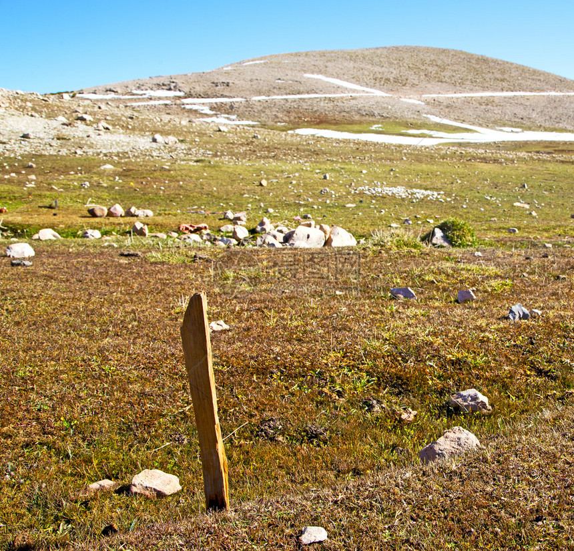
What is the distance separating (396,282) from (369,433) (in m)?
4.59

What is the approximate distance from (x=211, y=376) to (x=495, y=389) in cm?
327

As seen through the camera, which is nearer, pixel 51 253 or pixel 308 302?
pixel 308 302

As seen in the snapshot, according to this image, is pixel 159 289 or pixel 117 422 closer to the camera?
pixel 117 422

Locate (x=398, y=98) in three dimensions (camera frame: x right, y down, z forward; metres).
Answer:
(17.02, -26.93, 69.62)

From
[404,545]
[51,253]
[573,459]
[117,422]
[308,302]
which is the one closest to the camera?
[404,545]

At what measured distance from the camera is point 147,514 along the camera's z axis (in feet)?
10.2

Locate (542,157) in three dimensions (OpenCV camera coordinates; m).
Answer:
(20.96, -9.70, 37.53)

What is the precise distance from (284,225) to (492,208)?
409 inches

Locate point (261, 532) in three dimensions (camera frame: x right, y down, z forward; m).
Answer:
(-0.15, 1.51, 2.68)

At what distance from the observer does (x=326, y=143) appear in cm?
3734

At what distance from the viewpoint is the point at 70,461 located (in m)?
3.70

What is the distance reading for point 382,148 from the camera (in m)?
37.1

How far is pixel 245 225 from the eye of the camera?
16.1 meters

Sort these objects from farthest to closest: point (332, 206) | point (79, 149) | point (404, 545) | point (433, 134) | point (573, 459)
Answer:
point (433, 134)
point (79, 149)
point (332, 206)
point (573, 459)
point (404, 545)

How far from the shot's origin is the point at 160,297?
24.3 ft

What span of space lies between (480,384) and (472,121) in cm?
6787

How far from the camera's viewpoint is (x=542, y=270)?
8891 mm

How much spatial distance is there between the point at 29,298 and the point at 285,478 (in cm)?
553

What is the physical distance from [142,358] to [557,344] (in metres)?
4.76

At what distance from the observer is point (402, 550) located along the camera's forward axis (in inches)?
98.5

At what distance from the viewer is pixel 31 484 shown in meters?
3.42

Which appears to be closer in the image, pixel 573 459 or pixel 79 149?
pixel 573 459
